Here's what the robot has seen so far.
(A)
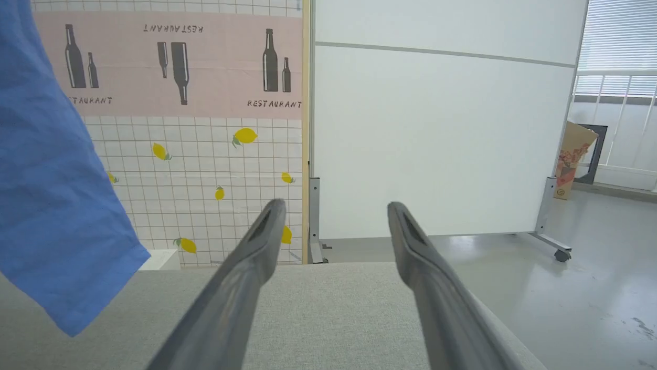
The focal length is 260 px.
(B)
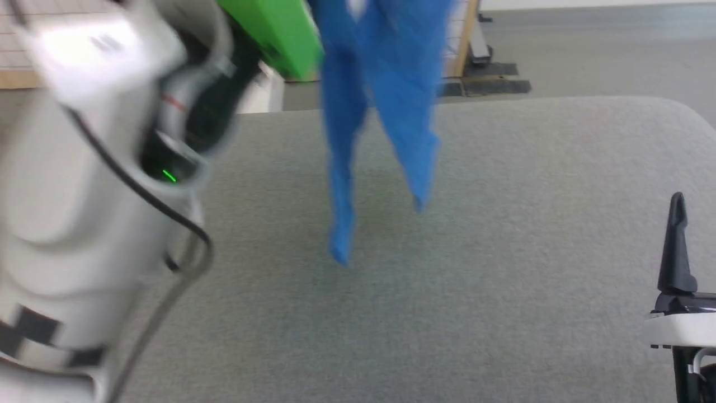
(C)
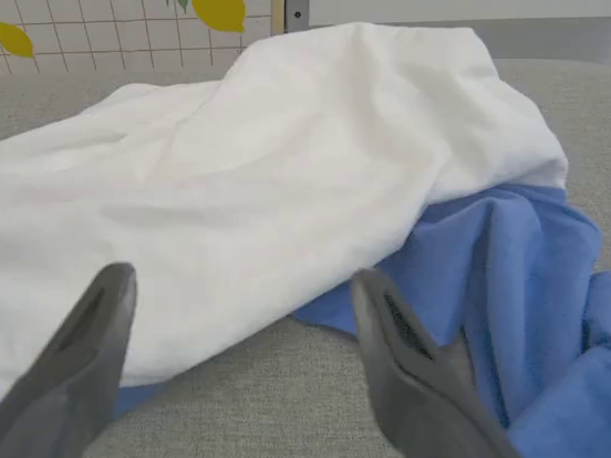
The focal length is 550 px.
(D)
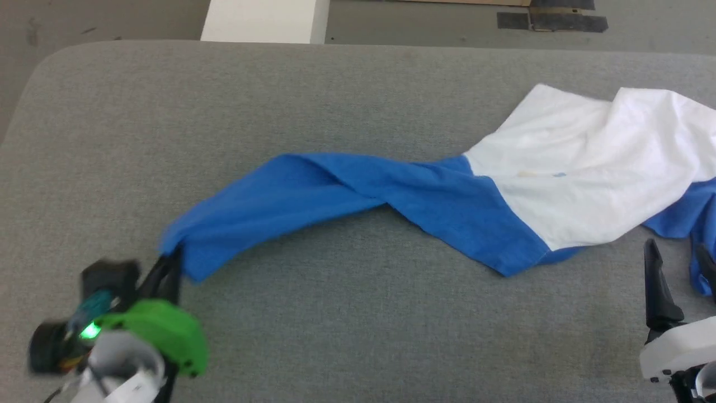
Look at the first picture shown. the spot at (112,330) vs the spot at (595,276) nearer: the spot at (112,330)
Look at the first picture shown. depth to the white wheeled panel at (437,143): 111.8 cm
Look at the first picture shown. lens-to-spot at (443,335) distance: 6.2 cm
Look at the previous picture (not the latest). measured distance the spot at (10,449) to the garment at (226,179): 17.0 cm
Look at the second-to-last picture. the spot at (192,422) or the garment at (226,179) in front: the spot at (192,422)
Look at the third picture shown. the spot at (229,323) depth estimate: 18.5 cm
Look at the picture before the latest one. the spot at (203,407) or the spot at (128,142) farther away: the spot at (128,142)
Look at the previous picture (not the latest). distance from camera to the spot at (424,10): 104.4 cm
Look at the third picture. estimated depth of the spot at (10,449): 6.2 cm
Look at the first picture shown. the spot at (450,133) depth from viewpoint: 111.2 cm
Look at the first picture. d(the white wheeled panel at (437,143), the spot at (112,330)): 115.6 cm
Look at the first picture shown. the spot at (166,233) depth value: 91.8 cm
